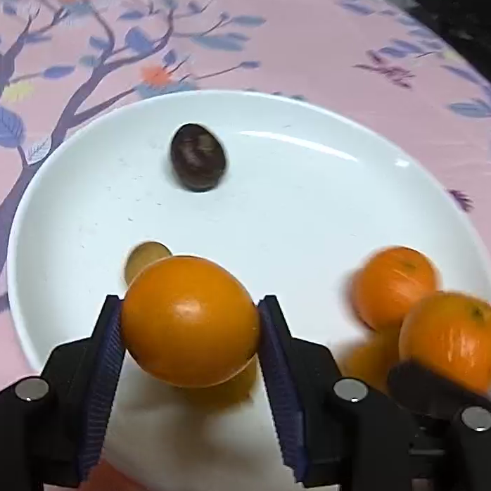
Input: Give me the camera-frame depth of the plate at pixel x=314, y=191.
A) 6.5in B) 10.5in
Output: B
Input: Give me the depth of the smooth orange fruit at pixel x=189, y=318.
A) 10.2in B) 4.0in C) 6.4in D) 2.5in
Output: B
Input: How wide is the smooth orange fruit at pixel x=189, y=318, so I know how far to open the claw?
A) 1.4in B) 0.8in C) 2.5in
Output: A
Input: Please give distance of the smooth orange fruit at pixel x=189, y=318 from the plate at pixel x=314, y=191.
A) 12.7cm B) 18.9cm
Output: B
